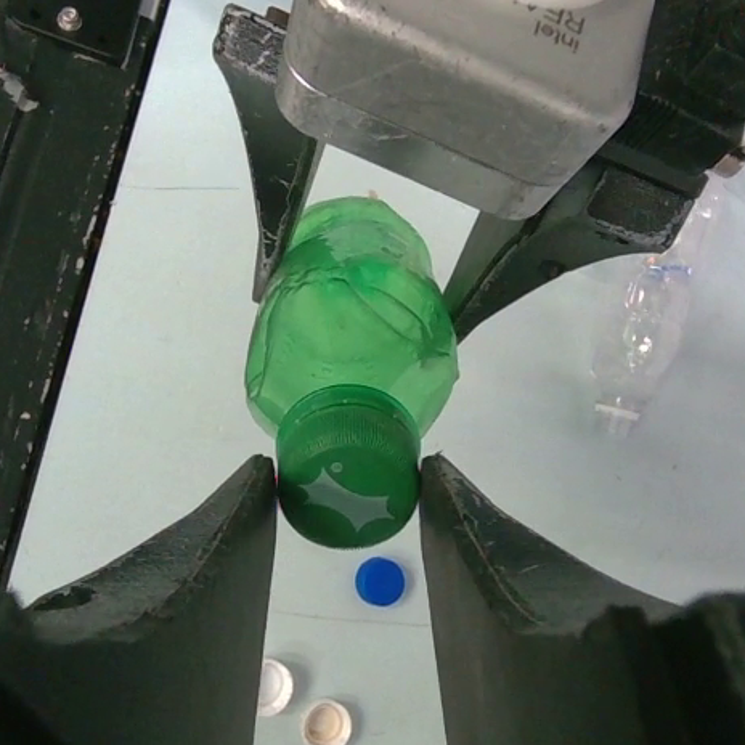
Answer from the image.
right or left: which way should the white bottle cap near (x=278, y=681) be moved, in this photo, to come into line with the gripper?
Answer:
Right.
If you compare how far the green cap near (x=349, y=432) and the blue cap near (x=378, y=574) are from the gripper's fingertips, which one is farther?
Answer:
The blue cap.
Hey, is the green bottle more than 0.9 in away from the gripper's fingertips if you measure in a straight line?
Answer:
Yes.
Assuming the white bottle cap near (x=278, y=681) stays put, should the green bottle be carried down or up in the picture to reach it?
Answer:
Down.
depth check: moving the green bottle to the white bottle cap near (x=278, y=681), does it go closer to the camera or farther from it?
Answer:
Farther.
